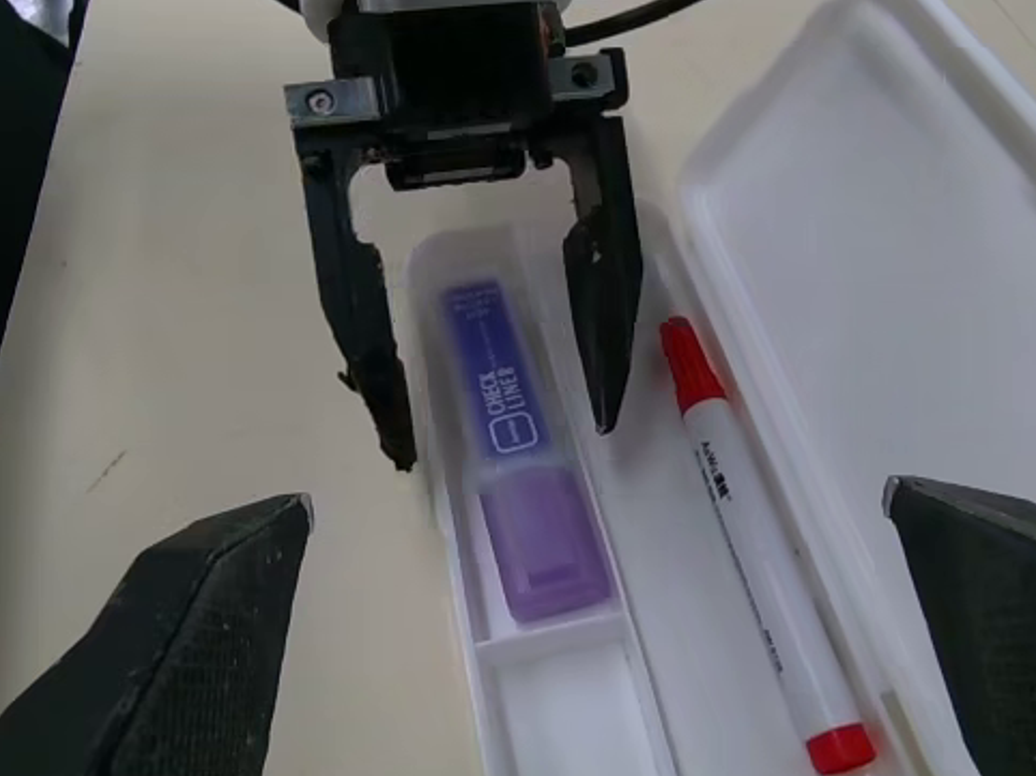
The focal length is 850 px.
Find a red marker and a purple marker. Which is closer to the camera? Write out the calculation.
Red marker: pixel (824, 710), depth ≈ 19.0 cm
Purple marker: pixel (542, 532), depth ≈ 21.3 cm
Comparison: 19.0 < 21.3
Closer: red marker
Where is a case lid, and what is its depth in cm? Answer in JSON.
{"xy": [940, 302], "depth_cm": 19.2}
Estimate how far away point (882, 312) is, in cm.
20.7
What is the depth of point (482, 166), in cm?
21.9
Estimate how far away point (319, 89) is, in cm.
19.2
